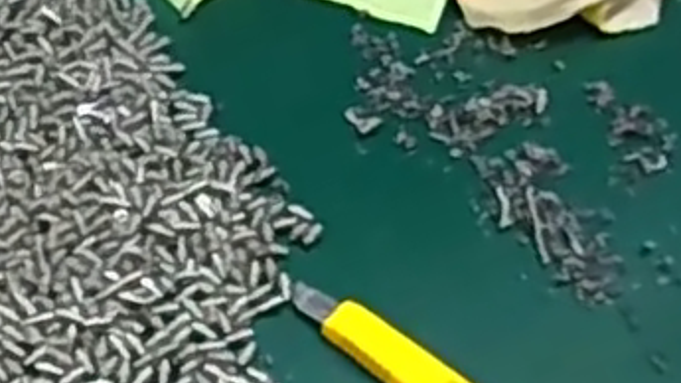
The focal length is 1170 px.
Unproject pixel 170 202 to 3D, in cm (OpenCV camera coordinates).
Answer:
(-6.3, 0.4, 43.1)

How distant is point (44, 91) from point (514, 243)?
0.622ft

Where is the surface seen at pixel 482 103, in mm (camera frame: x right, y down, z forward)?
(57, -36, 497)

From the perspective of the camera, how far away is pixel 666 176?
1.611ft

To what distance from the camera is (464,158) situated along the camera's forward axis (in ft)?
1.562

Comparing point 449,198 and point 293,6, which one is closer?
point 449,198

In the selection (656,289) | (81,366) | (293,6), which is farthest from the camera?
(293,6)

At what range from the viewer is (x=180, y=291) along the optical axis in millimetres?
411

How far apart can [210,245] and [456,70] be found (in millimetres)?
145

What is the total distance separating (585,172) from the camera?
19.02 inches

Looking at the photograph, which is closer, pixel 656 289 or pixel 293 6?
pixel 656 289

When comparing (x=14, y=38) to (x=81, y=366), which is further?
(x=14, y=38)

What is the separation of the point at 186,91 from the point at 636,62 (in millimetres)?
198

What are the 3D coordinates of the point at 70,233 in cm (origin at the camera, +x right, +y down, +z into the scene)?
(-9.7, 1.6, 41.4)

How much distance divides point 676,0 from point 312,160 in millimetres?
207

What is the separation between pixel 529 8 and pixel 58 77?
0.664 ft

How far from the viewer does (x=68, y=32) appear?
47.0 cm

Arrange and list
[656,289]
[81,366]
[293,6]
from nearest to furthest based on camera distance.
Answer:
[81,366], [656,289], [293,6]

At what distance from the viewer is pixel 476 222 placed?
0.461 meters

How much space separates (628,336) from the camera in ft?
1.442

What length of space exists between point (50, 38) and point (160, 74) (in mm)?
47

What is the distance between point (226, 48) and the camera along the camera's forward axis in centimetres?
49.8

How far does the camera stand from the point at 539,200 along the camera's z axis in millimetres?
470
